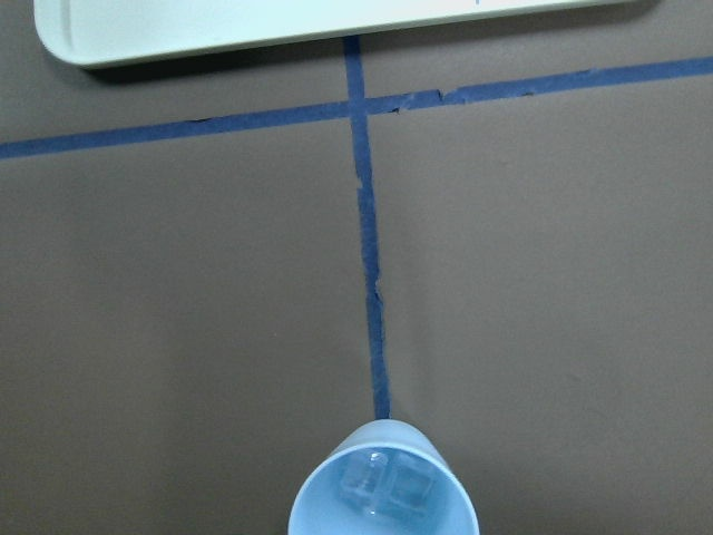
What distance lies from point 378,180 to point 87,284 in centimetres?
19.4

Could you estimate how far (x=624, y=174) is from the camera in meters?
0.304

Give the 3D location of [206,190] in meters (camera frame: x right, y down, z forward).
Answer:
(-0.094, -0.047, 0.322)

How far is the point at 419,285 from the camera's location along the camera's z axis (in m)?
0.310

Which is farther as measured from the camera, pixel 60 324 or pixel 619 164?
pixel 60 324

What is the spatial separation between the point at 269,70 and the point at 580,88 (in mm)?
190

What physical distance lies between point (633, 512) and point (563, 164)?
8.09 inches

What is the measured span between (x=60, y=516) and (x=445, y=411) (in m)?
0.248

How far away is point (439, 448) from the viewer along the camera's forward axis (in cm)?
30.5

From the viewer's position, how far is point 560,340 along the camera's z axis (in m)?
0.302

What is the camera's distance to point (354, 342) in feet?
1.021

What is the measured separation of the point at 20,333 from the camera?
0.327 meters

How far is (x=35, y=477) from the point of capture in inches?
12.68

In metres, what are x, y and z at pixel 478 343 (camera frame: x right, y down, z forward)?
(0.072, 0.046, 0.306)

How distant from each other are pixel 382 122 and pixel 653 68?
0.163 m

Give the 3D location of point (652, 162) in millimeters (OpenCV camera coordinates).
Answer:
(173, -61, 303)

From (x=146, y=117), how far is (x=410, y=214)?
17.8 cm

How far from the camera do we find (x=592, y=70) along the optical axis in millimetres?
307

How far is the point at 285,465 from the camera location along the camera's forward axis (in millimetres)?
311

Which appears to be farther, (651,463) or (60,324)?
(60,324)
